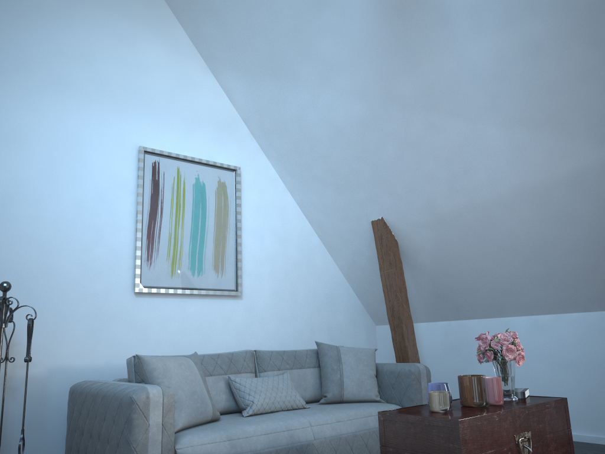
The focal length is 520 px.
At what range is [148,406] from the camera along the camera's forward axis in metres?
2.65

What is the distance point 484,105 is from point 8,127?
3.30 meters

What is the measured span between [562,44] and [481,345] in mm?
1823

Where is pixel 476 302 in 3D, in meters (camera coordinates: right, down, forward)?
(1.53, 0.66, 4.61)

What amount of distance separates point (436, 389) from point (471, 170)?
1.99 meters

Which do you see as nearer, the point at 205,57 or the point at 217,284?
the point at 217,284

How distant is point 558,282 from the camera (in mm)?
4007

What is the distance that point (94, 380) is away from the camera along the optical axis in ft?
10.9

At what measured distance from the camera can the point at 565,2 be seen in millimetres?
2936

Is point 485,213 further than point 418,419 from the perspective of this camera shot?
Yes

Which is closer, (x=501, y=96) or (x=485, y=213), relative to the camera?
(x=501, y=96)

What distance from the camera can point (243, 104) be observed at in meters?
4.90

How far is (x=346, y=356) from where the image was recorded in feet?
13.5

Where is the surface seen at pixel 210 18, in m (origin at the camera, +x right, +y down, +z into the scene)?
(-0.79, -1.80, 4.52)

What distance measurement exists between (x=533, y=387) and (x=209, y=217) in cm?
304

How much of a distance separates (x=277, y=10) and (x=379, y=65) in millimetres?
934

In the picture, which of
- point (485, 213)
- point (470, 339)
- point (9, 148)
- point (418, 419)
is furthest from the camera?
point (470, 339)

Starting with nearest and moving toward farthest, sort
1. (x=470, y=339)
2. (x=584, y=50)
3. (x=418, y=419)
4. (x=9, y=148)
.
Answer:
1. (x=418, y=419)
2. (x=584, y=50)
3. (x=9, y=148)
4. (x=470, y=339)

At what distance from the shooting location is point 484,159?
3775 millimetres

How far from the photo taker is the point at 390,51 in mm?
3719

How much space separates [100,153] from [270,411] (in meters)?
2.33

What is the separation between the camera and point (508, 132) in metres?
3.56

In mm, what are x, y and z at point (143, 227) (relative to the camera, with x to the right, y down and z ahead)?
(-1261, 2, 4149)
